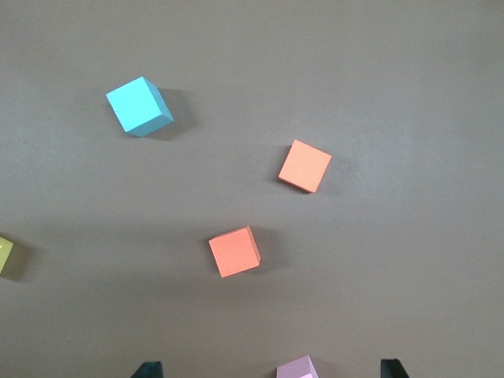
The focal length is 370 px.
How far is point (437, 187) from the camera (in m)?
0.61
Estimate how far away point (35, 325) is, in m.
0.61
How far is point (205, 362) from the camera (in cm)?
63.0
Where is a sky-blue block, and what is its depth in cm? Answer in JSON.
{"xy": [136, 102], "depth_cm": 52.1}
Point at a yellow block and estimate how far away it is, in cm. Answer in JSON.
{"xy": [1, 247], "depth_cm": 57.3}
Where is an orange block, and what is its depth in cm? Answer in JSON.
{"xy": [306, 162], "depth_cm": 53.8}
